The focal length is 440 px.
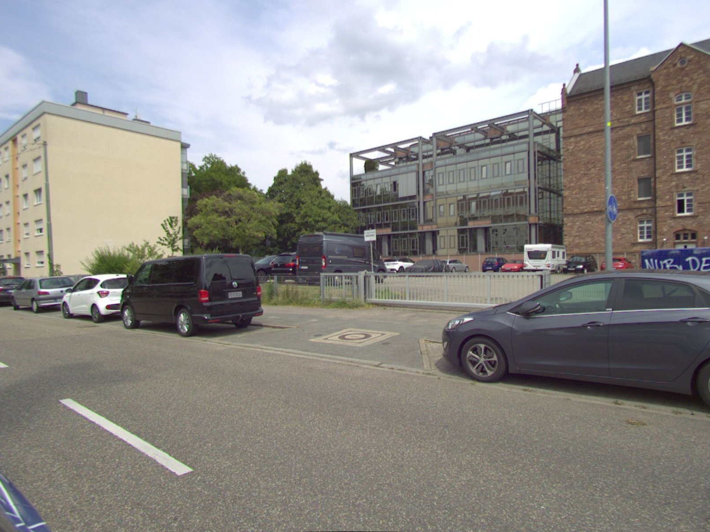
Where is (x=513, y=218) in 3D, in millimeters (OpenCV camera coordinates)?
(17241, -5007, 48168)

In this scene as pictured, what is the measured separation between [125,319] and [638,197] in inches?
1723

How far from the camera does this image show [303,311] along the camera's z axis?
43.5 feet

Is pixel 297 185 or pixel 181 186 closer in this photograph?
pixel 181 186

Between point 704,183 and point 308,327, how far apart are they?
136 feet

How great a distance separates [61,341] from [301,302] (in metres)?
7.88

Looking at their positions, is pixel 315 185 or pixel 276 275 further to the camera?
pixel 315 185

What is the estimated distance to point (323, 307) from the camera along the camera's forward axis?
45.9 feet

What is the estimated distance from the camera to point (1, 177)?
4778cm

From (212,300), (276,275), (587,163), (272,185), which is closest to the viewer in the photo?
(212,300)

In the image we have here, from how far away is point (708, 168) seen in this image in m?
37.0

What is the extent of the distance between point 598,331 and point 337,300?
34.2 feet

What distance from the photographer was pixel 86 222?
40.7 meters

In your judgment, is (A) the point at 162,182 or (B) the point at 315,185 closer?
(A) the point at 162,182

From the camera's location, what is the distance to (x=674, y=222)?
38637 mm

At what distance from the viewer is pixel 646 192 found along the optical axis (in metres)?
40.5

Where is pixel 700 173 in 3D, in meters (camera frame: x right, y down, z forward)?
(29.07, -7.59, 37.39)

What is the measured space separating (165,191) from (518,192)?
3763cm

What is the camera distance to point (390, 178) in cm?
5928

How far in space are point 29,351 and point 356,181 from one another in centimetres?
6324

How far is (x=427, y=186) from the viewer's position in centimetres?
5629

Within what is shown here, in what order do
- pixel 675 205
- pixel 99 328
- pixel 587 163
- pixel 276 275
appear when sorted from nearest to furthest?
pixel 99 328 < pixel 276 275 < pixel 675 205 < pixel 587 163

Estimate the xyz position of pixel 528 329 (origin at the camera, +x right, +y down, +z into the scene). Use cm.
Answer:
(221, 79, 565)
